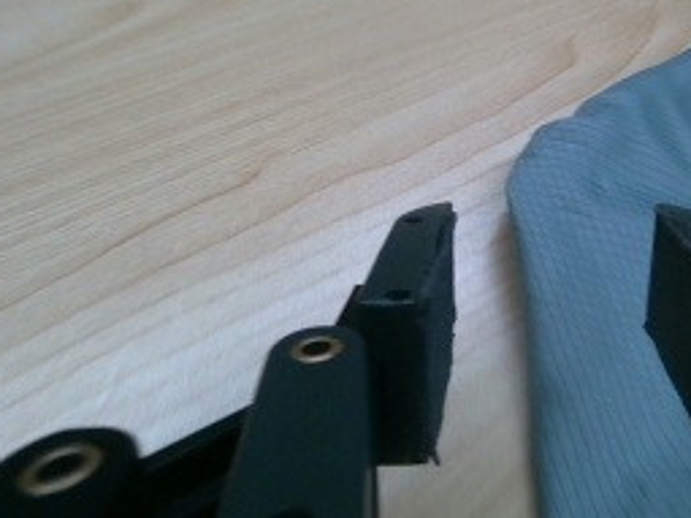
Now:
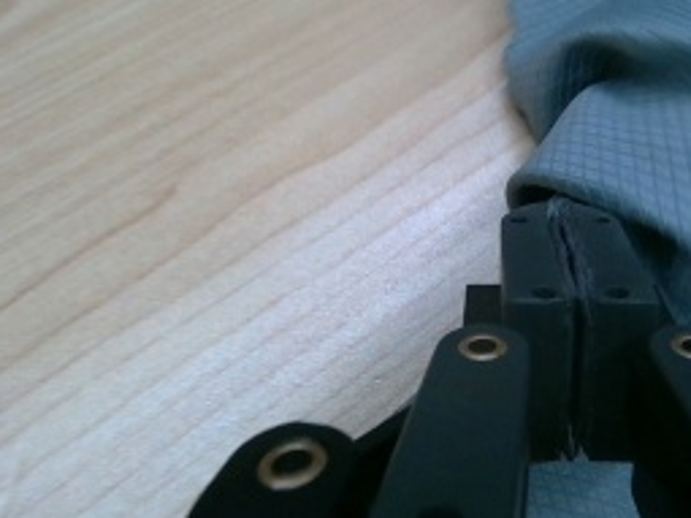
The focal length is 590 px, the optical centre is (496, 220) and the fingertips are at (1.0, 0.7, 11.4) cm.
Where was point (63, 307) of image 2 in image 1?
[162, 253]
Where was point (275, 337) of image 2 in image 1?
[334, 300]
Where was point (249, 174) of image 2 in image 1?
[322, 169]
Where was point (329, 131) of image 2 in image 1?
[390, 144]
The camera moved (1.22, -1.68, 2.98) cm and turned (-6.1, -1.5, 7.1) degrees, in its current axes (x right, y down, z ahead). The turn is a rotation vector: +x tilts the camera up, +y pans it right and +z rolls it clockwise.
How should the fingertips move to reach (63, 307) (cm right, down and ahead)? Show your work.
Same point in image 1: (162, 253)
Lens distortion: small
Without the rotation = (162, 253) rotated by (6.1, 1.5, -7.1) degrees = (186, 230)
Shift in x = 186 - 63 = 123 px
Pixels from centre = 186 - 496 = -310 px
Depth = (focal length * move right - pixels from centre * move ahead) / shift = (590 * 1.22 - (-310) * 2.98) / 123 = (719.8 - (-923.8)) / 123 = 1643.6 / 123 = 13.4 cm
Right of the camera = (x - centre x) * depth / focal length = (63 - 496) * 13.4 / 590 = -9.8 cm
Down from the camera = (y - centre y) * depth / focal length = (307 - 220) * 13.4 / 590 = 2.0 cm
From the fingertips = (right, down, depth) - fingertips = (-9.8, 2.0, 13.4) - (1.0, 0.7, 11.4) = (-10.8, 1.3, 2.0) cm
If I closed now, would that point be between the fingertips? no
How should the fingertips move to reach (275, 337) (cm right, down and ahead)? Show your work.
Same point in image 1: (334, 300)
Lens distortion: small
Without the rotation = (334, 300) rotated by (6.1, 1.5, -7.1) degrees = (359, 255)
Shift in x = 359 - 275 = 84 px
Pixels from centre = 359 - 496 = -137 px
Depth = (focal length * move right - pixels from centre * move ahead) / shift = (590 * 1.22 - (-137) * 2.98) / 84 = (719.8 - (-408.26)) / 84 = 1128.06 / 84 = 13.4 cm
Right of the camera = (x - centre x) * depth / focal length = (275 - 496) * 13.4 / 590 = -5.0 cm
Down from the camera = (y - centre y) * depth / focal length = (337 - 220) * 13.4 / 590 = 2.7 cm
From the fingertips = (right, down, depth) - fingertips = (-5.0, 2.7, 13.4) - (1.0, 0.7, 11.4) = (-6.0, 2.0, 2.0) cm
If I closed now, would that point be between the fingertips? no
